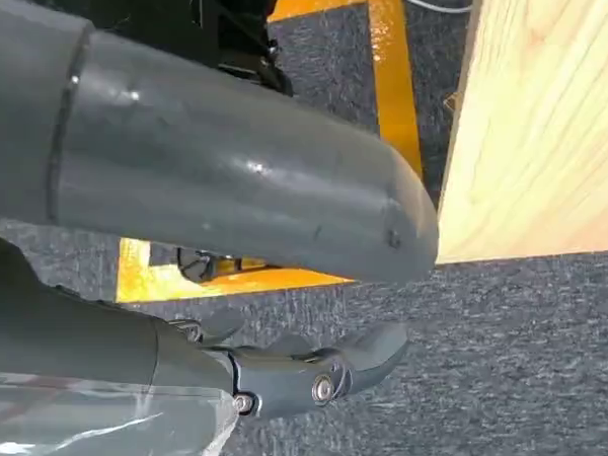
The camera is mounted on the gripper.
| the point at (x=603, y=378) depth estimate | 58.0 centimetres |
| the point at (x=490, y=241)-the point at (x=490, y=142) closer to camera | the point at (x=490, y=142) |
| pale wooden counter pixel | (x=592, y=111) |
